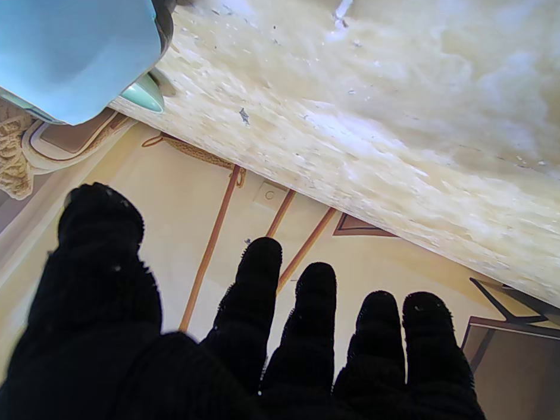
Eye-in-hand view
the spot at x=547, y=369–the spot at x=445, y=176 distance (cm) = 39.5
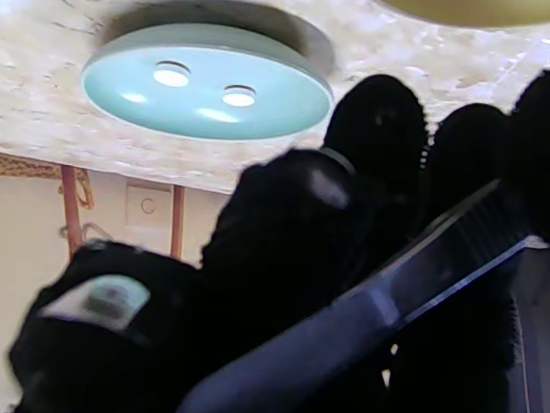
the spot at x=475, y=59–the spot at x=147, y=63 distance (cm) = 13.0
